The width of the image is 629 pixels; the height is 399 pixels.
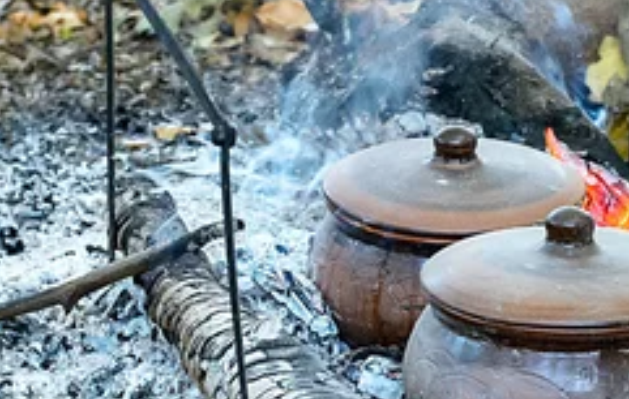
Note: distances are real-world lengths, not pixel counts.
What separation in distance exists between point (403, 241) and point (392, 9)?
1.70 m

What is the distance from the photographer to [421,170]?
15.3 ft

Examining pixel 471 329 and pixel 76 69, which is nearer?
pixel 471 329

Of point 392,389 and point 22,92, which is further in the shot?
point 22,92

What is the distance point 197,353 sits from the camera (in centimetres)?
443

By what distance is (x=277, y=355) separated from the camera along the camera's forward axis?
421cm

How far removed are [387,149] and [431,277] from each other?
0.84 metres

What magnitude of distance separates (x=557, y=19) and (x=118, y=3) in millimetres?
2322

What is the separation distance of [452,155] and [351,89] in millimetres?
1310

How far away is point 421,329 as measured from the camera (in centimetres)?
420

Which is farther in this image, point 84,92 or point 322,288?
point 84,92

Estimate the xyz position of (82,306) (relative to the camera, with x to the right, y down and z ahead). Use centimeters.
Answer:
(-67, 31, 519)

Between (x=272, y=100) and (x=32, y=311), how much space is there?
2.15 metres

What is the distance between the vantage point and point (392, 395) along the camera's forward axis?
4387 millimetres

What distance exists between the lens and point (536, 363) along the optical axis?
394cm

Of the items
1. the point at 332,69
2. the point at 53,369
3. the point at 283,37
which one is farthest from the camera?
the point at 283,37

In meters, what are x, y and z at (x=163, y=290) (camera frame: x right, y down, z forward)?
(-0.40, 0.24, 4.77)

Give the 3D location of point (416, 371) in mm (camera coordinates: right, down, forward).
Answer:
(238, 403, 4151)

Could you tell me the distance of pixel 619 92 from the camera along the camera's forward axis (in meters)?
6.18

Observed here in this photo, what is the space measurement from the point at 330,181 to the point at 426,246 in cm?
35

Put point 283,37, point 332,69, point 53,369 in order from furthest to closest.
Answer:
point 283,37
point 332,69
point 53,369

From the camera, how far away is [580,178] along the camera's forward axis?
15.5 ft

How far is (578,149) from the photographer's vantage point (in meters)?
5.61
